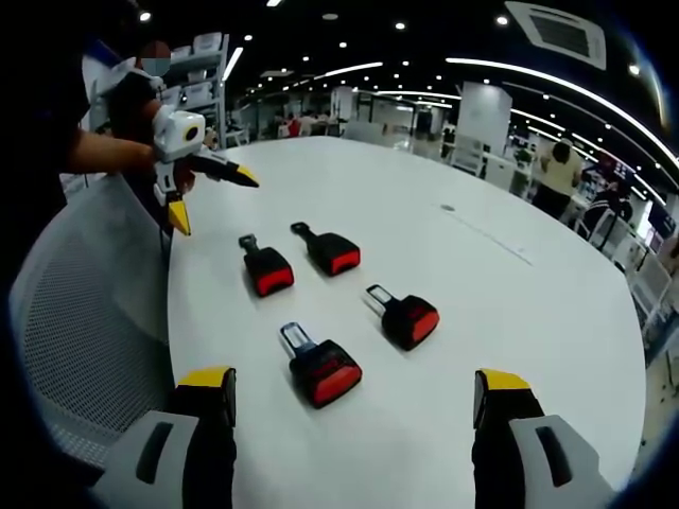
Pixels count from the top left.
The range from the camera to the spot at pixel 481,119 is 3568 mm.
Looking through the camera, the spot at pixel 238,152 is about 1156 mm away.
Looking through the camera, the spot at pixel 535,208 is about 717 mm away.
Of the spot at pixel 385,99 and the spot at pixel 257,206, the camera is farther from the spot at pixel 385,99.
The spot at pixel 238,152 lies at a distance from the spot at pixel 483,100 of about 5180 mm.
